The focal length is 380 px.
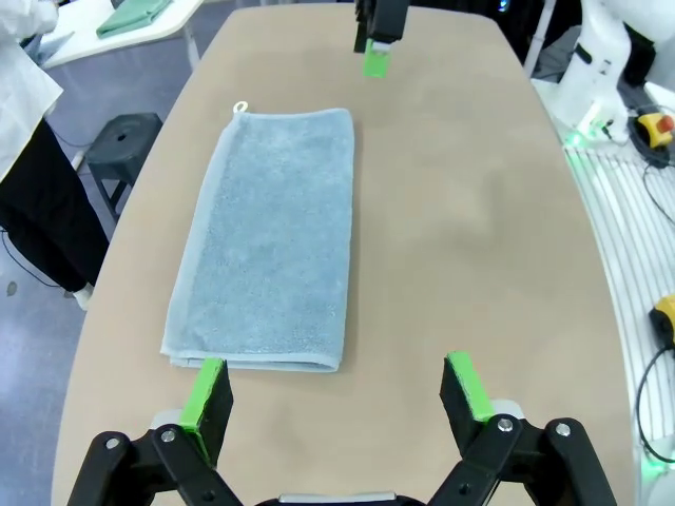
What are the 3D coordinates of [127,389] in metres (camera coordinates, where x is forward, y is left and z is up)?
(0.323, 0.206, -0.127)

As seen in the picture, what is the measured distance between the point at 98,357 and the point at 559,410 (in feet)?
1.534

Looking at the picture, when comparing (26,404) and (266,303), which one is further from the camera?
(26,404)

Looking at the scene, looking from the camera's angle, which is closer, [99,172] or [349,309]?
[349,309]

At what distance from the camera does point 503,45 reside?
0.636 metres

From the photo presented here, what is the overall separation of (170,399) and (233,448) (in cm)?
7.7

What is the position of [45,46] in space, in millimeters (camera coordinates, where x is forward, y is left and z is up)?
(792, 896, 656)

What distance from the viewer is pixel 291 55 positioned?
1.966ft

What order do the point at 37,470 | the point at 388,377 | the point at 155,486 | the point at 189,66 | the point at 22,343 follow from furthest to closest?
the point at 189,66
the point at 22,343
the point at 37,470
the point at 388,377
the point at 155,486

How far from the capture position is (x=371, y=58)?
33.9 cm

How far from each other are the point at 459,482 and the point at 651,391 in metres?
0.607

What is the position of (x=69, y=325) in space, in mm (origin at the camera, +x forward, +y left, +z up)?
(1282, 1094, -267)

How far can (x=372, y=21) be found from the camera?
0.298 m

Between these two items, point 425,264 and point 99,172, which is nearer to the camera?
point 425,264

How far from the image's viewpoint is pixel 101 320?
1.178 feet

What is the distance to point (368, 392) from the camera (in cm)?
32.5

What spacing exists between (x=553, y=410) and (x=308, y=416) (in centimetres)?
23.3

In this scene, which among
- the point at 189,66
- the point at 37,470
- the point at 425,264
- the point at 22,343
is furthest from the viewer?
the point at 189,66

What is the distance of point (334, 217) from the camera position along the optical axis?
1.366ft

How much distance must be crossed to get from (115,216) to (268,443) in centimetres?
146.0

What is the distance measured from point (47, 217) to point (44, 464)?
3.187ft

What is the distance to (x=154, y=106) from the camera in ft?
6.391

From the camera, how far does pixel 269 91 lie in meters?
0.546
